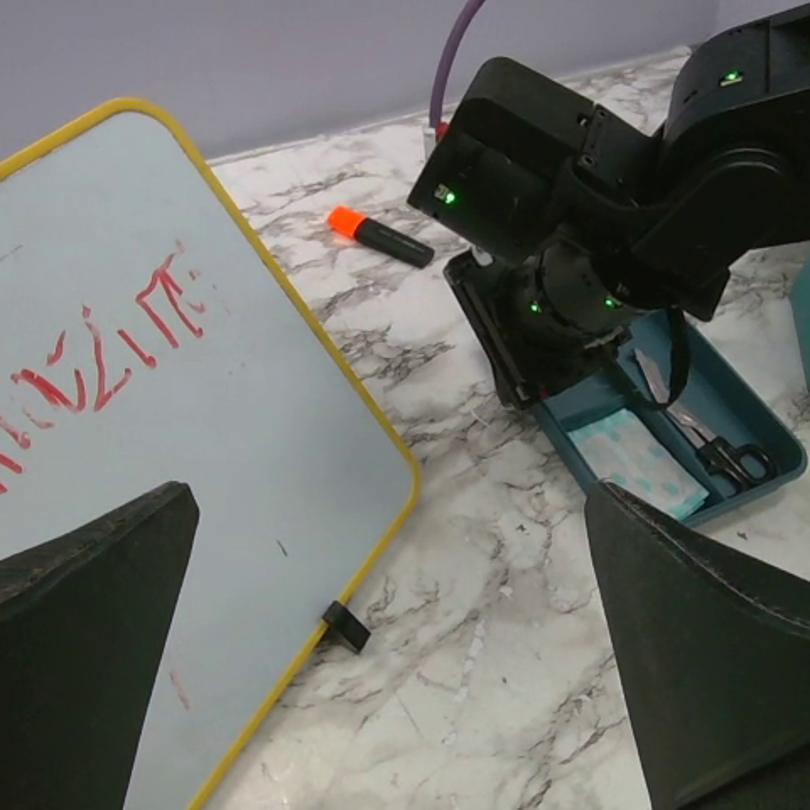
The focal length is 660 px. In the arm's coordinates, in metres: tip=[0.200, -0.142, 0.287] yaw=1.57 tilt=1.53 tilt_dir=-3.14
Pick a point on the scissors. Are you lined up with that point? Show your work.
Scissors: pixel (743, 464)
Spot straight below the gripper: (390, 750)
Offset right in the picture ~ 0.252 m
Offset up in the picture ~ 0.190 m
Picture right, in the arm's axes = (cos(yaw), sin(yaw)) = (cos(1.57), sin(1.57)) = (0.001, 1.000)
Picture up, in the arm's axes = (-sin(yaw), cos(yaw)) = (-1.000, 0.001)
Move = offset right * picture right + offset up * picture up = 0.252 * (0.001, 1.000) + 0.190 * (-1.000, 0.001) = (-0.190, 0.252) m
New position = tip + move = (0.200, -0.142) + (-0.190, 0.252) = (0.010, 0.110) m
Length of the move = sqrt((-0.190)**2 + 0.252**2) = 0.316 m
Lined up (within 0.02 m)? 0.316 >= 0.02, so no
